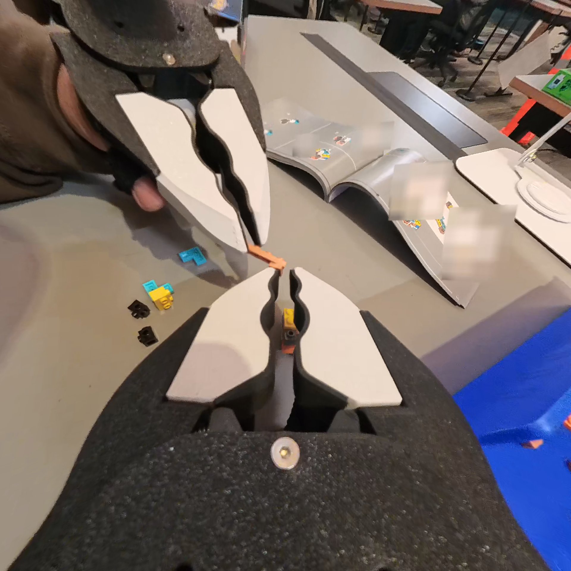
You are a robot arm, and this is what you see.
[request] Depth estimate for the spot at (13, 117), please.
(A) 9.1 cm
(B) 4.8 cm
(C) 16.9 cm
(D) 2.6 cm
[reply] C
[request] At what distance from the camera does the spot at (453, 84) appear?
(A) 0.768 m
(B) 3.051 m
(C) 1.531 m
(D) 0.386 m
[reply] B
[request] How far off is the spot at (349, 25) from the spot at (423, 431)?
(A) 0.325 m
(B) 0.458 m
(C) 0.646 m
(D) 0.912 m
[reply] D
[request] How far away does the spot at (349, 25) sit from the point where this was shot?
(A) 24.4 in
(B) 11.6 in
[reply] A
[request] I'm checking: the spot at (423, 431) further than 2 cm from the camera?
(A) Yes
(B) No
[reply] A
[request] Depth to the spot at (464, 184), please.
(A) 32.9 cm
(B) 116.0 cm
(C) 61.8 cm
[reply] A
